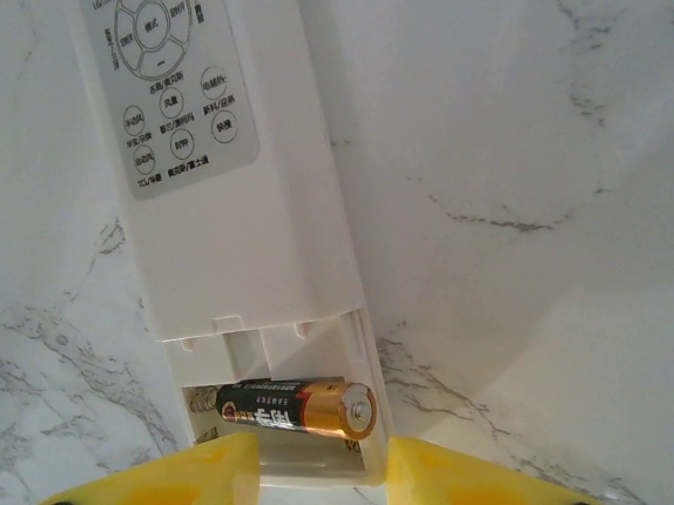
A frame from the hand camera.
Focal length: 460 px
Input: Suppose the picture is drawn on a screen starting at its bottom row. Which shows up first, the batteries located at x=297, y=406 or the white remote control located at x=238, y=193?
Output: the batteries
Input: If detections are sorted by top-left-origin y in descending order, which comes first, the white remote control located at x=238, y=193 or the batteries located at x=297, y=406?
Output: the batteries
